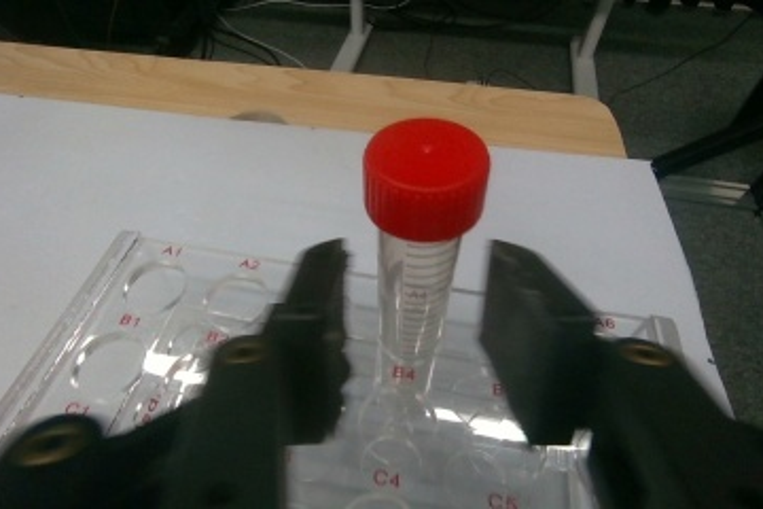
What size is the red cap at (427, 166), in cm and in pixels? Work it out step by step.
True span ≈ 2.1 cm
Endpoints: (427, 119), (427, 240)
Span in the image = 240 - 119 = 121 px
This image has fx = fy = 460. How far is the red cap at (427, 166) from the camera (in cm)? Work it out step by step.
Distance from the camera = focal length * true span / span in the image = 460 * 2.1 / 121 = 8.0 cm
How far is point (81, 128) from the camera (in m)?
0.285
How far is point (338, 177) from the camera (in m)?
0.258
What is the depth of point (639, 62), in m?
1.500
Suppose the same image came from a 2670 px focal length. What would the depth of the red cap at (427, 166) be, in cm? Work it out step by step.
Distance from the camera = focal length * true span / span in the image = 2670 * 2.1 / 121 = 46.3 cm
